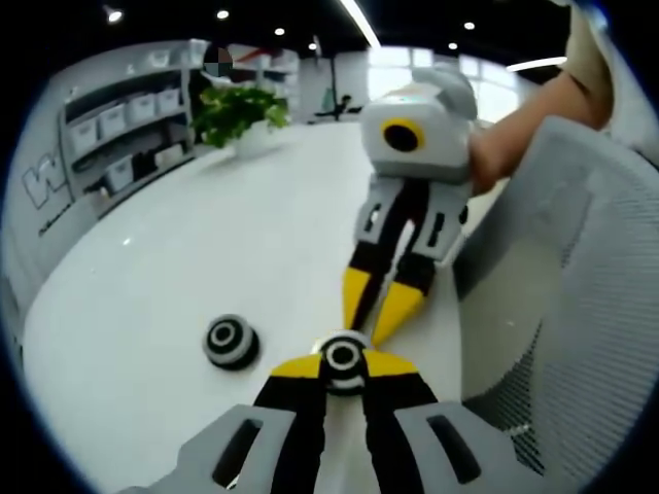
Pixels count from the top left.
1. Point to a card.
Can't see any card
